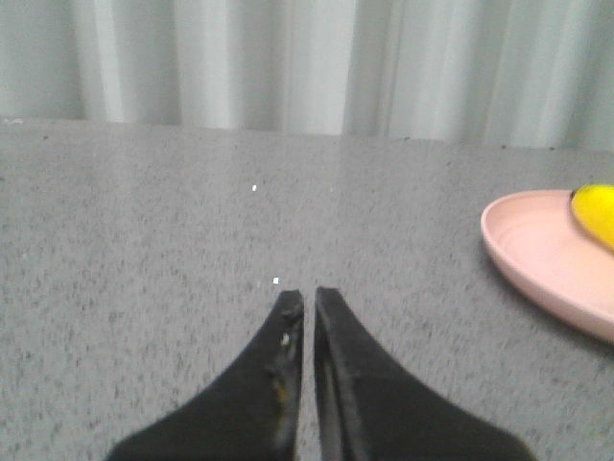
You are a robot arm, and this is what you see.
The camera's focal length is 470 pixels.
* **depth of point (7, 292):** 11.0 in
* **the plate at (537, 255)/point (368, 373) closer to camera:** Point (368, 373)
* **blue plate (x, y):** No blue plate visible
